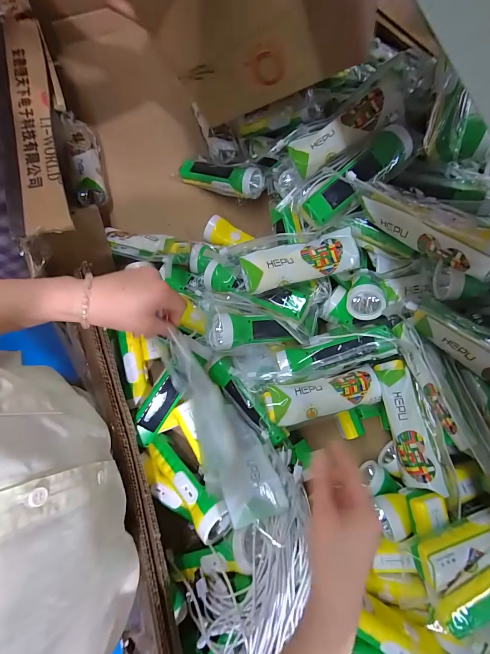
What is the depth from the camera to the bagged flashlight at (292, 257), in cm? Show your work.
Opposite edges: (242, 275), (357, 247)
True size across the view ≈ 16.7 cm
Apparent size = sqrt((357 - 242)^2 + (275 - 247)^2) = 118 px
Focal length ≈ 300 px
Distance from the camera = focal length * true size / apparent size = 300 * 16.7 / 118 = 42.5 cm
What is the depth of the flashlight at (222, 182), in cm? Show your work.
Opposite edges: (179, 175), (266, 183)
True size across the view ≈ 17.1 cm
Apparent size = sqrt((266 - 179)^2 + (183 - 175)^2) = 87 px
Distance from the camera = focal length * true size / apparent size = 300 * 17.1 / 87 = 59.0 cm
